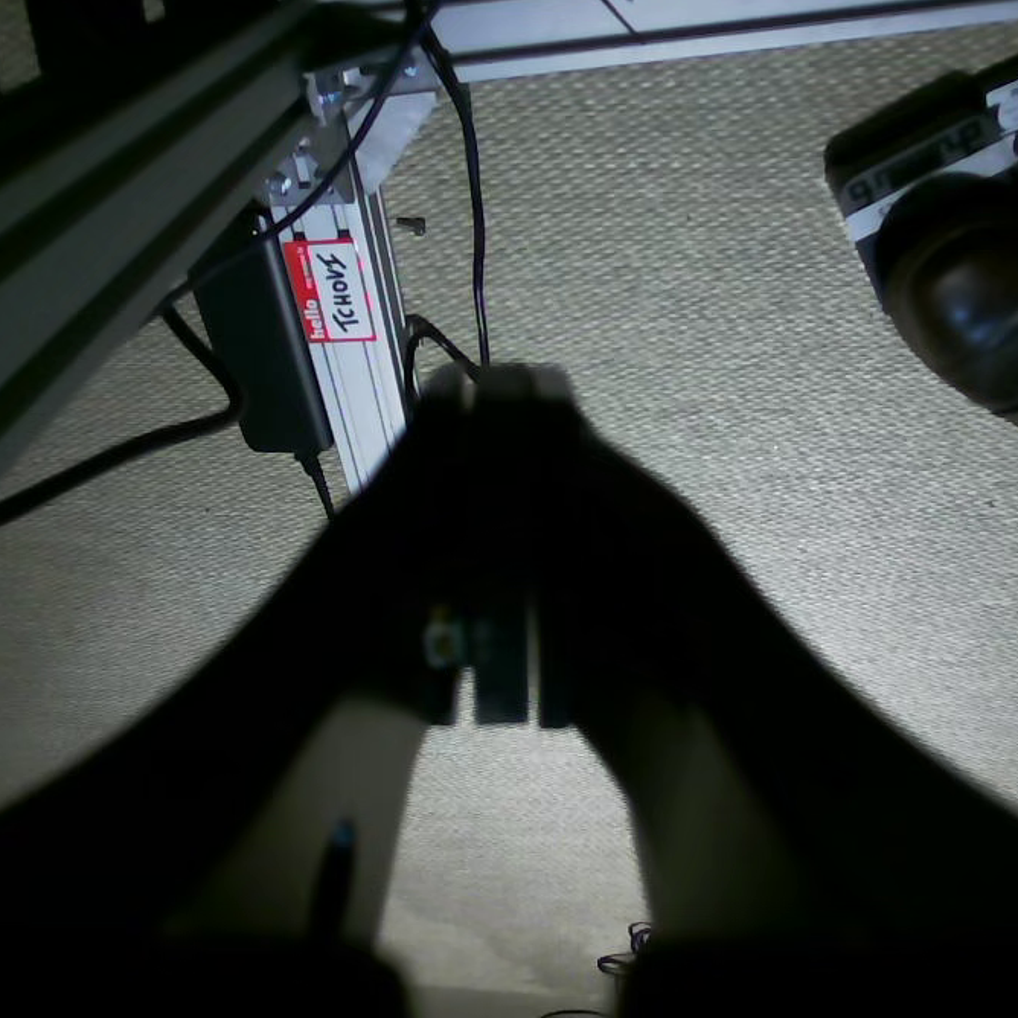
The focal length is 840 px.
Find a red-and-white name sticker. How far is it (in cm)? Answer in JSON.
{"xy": [323, 261], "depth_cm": 53.6}
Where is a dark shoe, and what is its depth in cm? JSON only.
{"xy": [1008, 304], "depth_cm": 47.5}
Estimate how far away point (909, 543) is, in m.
0.72
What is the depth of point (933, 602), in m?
0.76
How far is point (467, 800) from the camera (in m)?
1.02
